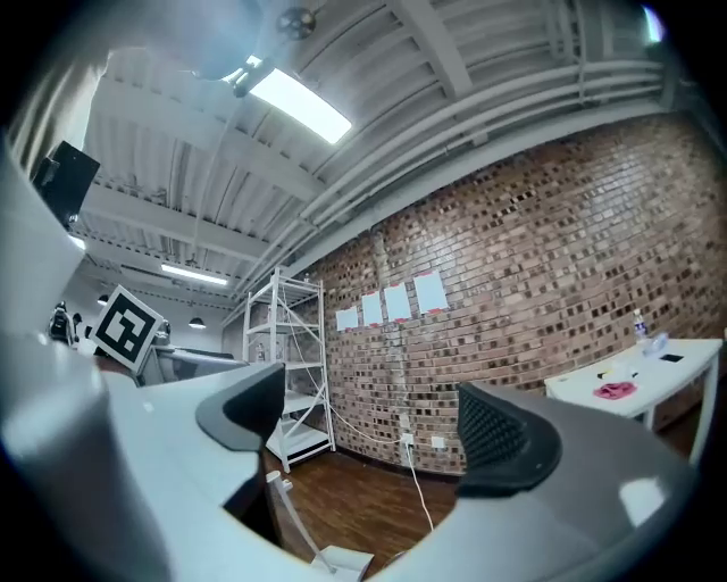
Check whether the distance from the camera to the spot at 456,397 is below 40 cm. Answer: No.
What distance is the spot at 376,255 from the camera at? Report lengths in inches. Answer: The spot at 376,255 sits about 65.8 in away.
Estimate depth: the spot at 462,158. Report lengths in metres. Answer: Maybe 1.244 m.
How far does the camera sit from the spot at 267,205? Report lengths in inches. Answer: 79.6 in from the camera.
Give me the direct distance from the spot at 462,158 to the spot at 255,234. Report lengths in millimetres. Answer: That's roughly 3030 mm.
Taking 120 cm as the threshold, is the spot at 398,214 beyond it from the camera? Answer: Yes.
